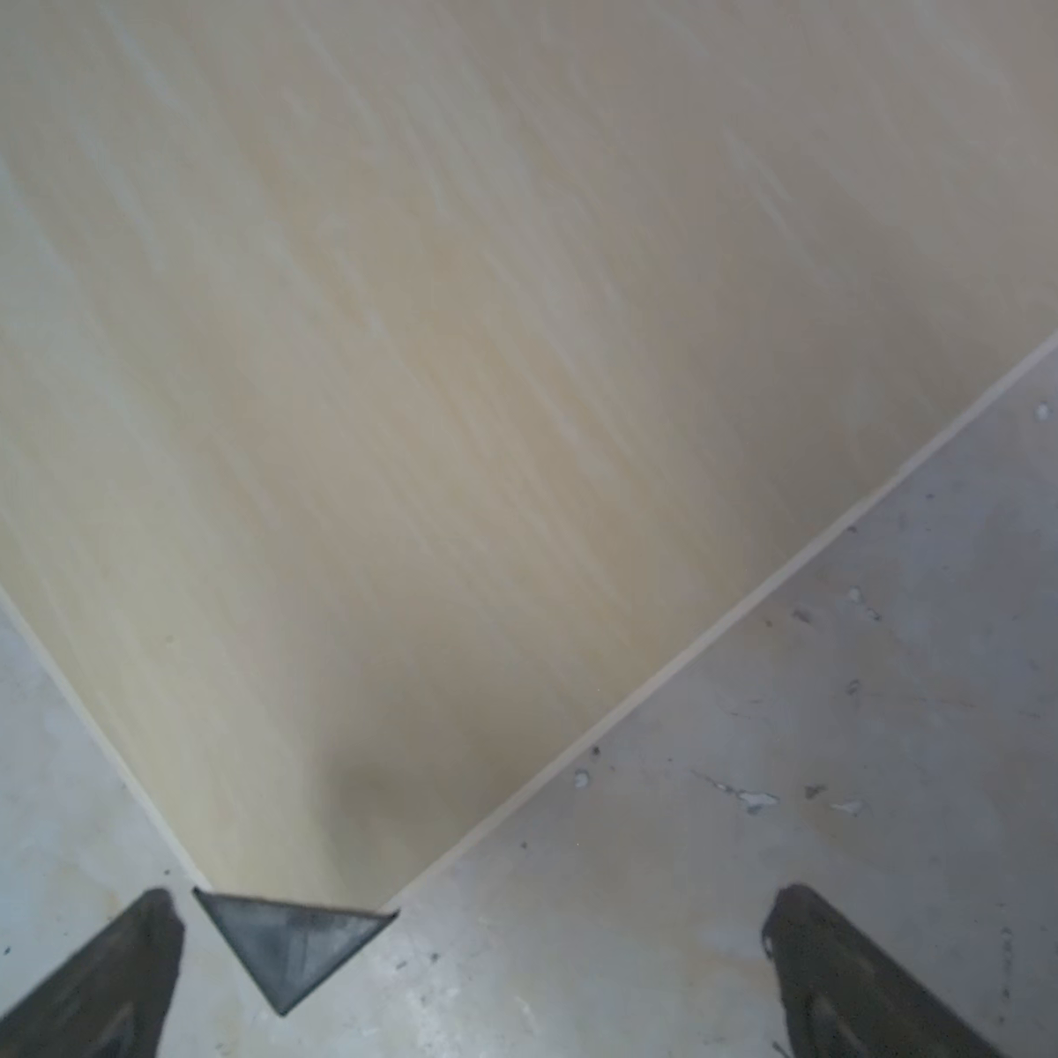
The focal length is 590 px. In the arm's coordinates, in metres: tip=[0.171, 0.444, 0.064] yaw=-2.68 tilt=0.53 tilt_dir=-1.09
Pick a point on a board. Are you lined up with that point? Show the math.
Board: pixel (387, 343)
Where the gripper would land: (486, 799)
Gap right in the image ≈ -0.025 m
Gap up in the image ≈ 0.103 m
Image right, in the arm's axes = (cos(yaw), sin(yaw)) = (cos(-2.68), sin(-2.68)) = (-0.895, -0.445)
Image up, in the arm's axes = (-sin(yaw), cos(yaw)) = (0.445, -0.895)
Move = gap right × image right + gap up × image up = -0.025 × (-0.895, -0.445) + 0.103 × (0.445, -0.895) = (0.068, -0.081) m
Target = tip + move = (0.171, 0.444) + (0.068, -0.081) = (0.239, 0.363) m
Length of the move = √(0.068² + (-0.081)²) = 0.106 m
Lined up (within 0.02 m)? 0.106 ≥ 0.02, so no
